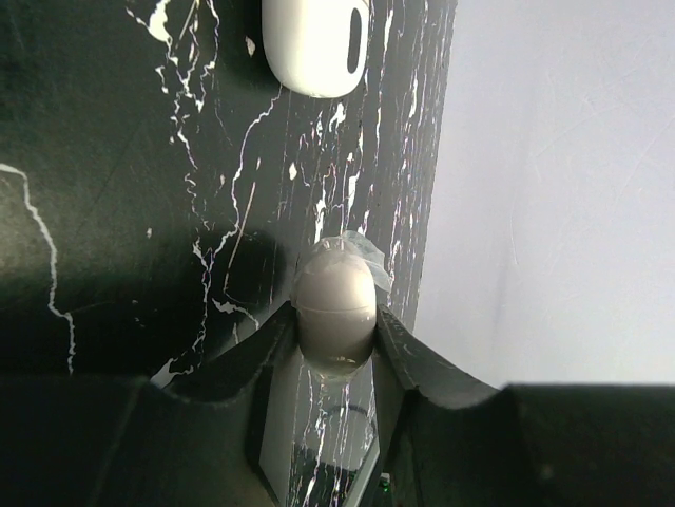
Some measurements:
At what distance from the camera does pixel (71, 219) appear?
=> 0.073 meters
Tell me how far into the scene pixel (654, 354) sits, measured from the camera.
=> 0.623 meters
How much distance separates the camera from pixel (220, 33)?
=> 0.104 meters
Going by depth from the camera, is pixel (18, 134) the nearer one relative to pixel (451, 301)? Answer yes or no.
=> Yes
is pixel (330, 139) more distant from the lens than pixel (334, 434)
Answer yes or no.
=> No
